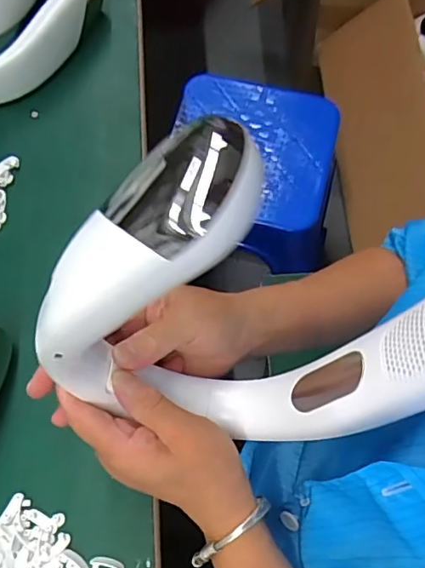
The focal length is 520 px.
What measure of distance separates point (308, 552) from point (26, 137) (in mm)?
499

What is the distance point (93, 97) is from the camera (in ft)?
2.138

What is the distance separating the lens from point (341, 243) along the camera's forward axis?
4.310 ft

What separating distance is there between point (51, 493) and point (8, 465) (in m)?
0.046

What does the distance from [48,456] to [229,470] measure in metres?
0.210

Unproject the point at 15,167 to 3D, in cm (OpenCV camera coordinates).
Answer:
(-20.3, -11.0, 57.2)

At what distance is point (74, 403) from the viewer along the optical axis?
300 millimetres

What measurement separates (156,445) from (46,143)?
0.418 meters

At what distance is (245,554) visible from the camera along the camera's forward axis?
0.291 m

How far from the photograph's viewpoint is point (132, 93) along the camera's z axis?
0.662 meters

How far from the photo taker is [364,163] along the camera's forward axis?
1284mm

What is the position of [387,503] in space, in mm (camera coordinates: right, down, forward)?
(90, 114, 248)

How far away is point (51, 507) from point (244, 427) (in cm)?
19.5

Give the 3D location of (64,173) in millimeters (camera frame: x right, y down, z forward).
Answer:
(-159, -108, 593)

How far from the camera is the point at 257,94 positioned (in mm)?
1037

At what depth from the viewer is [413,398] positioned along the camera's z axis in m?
0.249

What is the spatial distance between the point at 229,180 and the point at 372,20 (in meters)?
1.187

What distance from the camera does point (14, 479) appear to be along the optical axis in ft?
1.379
